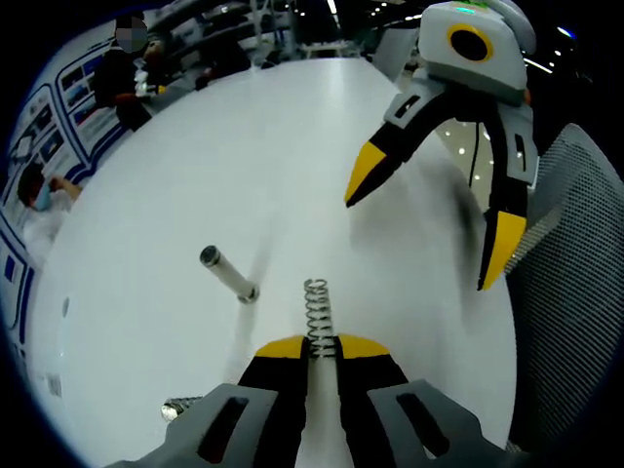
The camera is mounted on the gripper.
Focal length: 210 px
please estimate depth for the upright pin @ <226, 274> The estimated depth of the upright pin @ <226, 274> from the camera is 10.5 centimeters.
Tell me the distance between point <334, 294> and the upright pin @ <226, 274>. Point <334, 294> and the upright pin @ <226, 274> sit about 7.3 centimeters from each other.
distance from camera to point <334, 294>? The scene depth at point <334, 294> is 13.8 centimeters.
Point <416, 374> or point <169, 260>: which one is farther away from the camera? Between point <416, 374> and point <169, 260>, the greater distance from the camera belongs to point <169, 260>.
Which is nearer to us in this shot, point <322, 324> or point <201, 172>? Of point <322, 324> and point <201, 172>, nearest the camera position is point <322, 324>.
What's the depth to point <313, 76>? The camera sees point <313, 76> at a depth of 55.5 centimeters.
the depth at point <190, 154>? The range from the camera to point <190, 154> is 29.0 centimeters.
